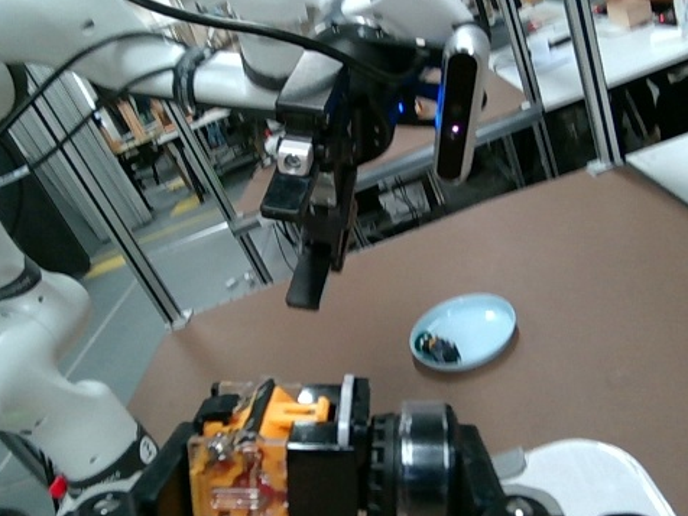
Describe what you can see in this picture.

A white robot arm with a black gripper reaches over a brown table holding a light blue dish with a small dark item in it, with an orange and black gripper mechanism in the foreground and a cluttered workshop behind.

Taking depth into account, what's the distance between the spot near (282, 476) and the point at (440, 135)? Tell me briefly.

I'd say 26.2 cm.

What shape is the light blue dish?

The light blue dish is oval.

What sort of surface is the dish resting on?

A flat brown tabletop

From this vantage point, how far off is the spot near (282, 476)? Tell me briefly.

Its depth is about 13.5 cm.

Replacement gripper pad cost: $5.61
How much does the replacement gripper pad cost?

The replacement gripper pad costs $5.61.

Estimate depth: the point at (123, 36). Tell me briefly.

Maybe 46.1 cm.

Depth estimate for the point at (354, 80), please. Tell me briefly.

34.2 cm or so.

